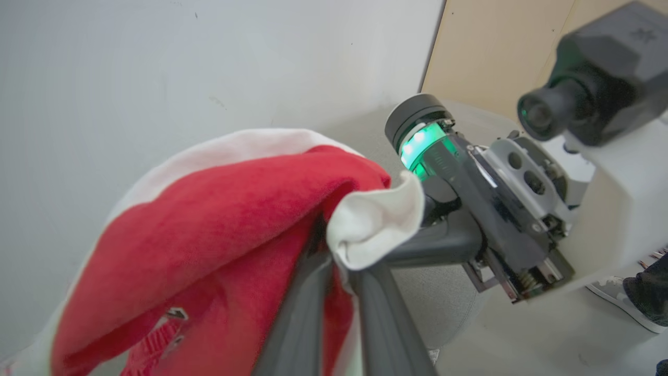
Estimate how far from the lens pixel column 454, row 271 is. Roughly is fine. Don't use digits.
Four hundred thirty-seven millimetres
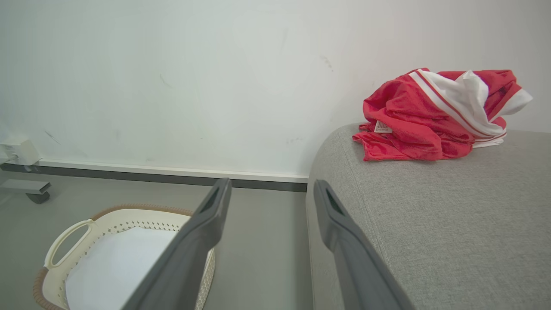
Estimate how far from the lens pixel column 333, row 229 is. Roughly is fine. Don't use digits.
Eighty-three millimetres
